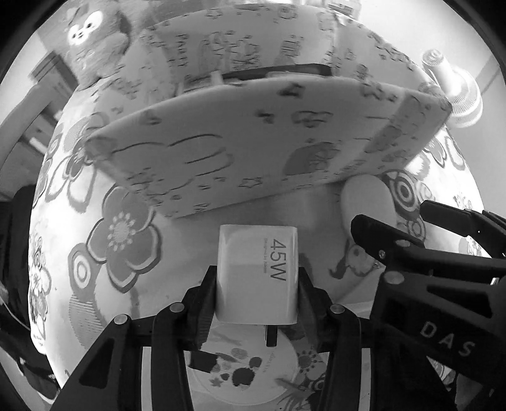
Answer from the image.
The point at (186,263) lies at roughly 130 mm from the camera.
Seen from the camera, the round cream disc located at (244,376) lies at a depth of 102 mm.
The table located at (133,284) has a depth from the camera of 125 mm.
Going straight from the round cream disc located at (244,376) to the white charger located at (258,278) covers 77 mm.
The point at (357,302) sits 117 mm from the camera.
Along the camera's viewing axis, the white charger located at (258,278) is 99 mm out.
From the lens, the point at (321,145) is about 76 mm away.
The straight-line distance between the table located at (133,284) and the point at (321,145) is 158 mm.
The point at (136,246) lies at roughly 133 mm from the camera.
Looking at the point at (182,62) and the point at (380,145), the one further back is the point at (182,62).
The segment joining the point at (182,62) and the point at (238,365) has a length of 252 mm.
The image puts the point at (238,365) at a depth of 104 mm.
